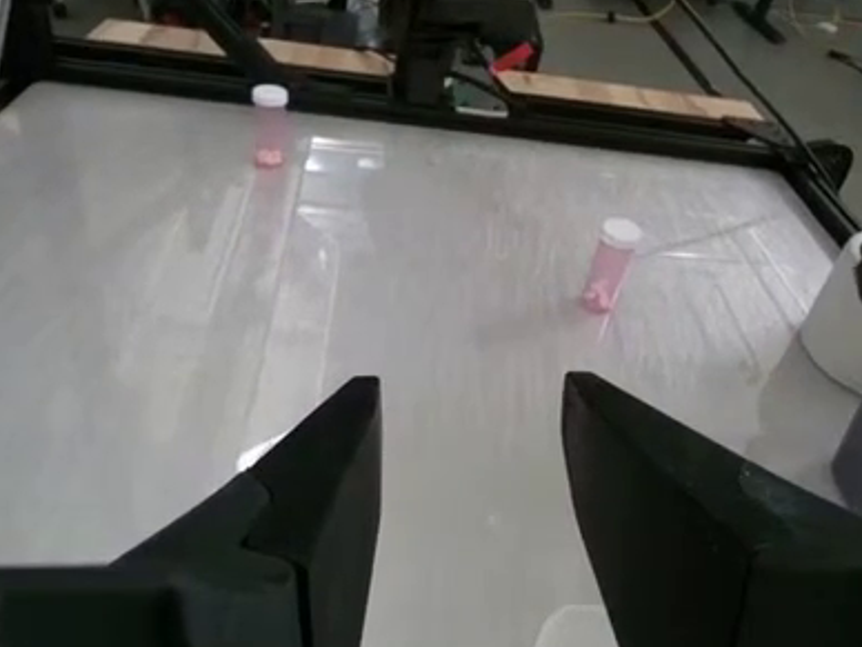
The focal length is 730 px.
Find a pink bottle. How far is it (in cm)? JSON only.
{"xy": [623, 234], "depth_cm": 46.2}
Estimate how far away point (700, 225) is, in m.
0.602
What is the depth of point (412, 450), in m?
0.377
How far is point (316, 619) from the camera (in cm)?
6.4
